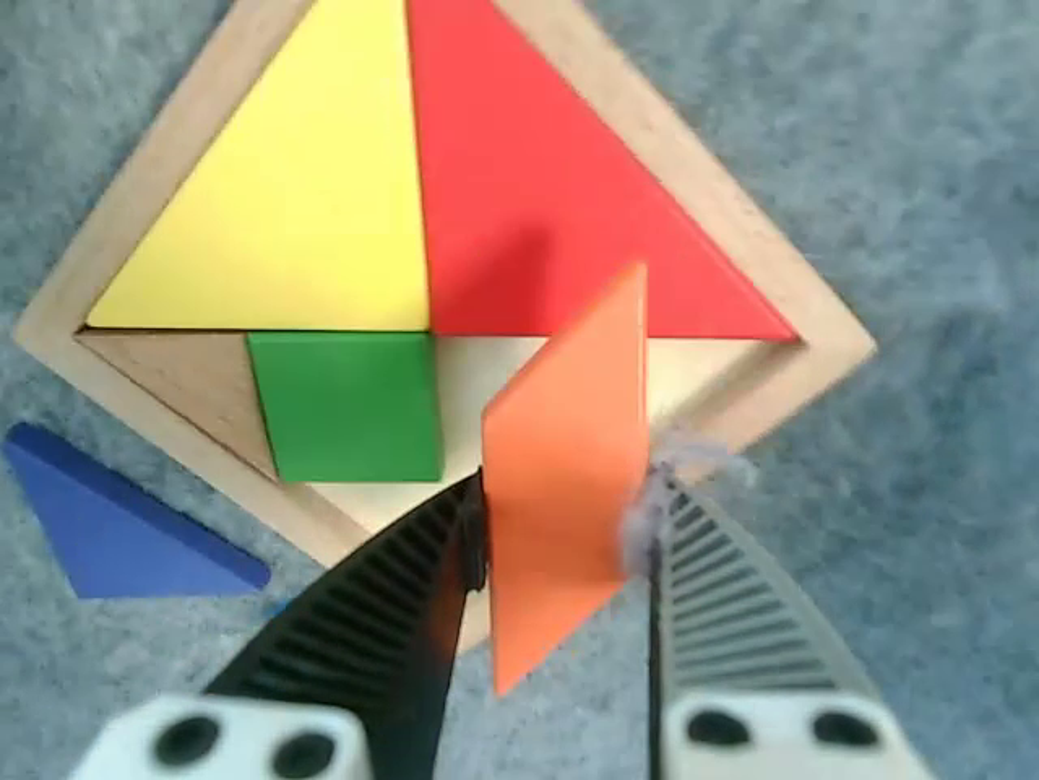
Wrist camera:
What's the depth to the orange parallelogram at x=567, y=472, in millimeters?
about 115 mm
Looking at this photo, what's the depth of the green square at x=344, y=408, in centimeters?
about 15.0 cm
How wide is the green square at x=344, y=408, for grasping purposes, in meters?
about 0.036 m
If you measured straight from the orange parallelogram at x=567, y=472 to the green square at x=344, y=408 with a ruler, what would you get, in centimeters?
about 5.6 cm
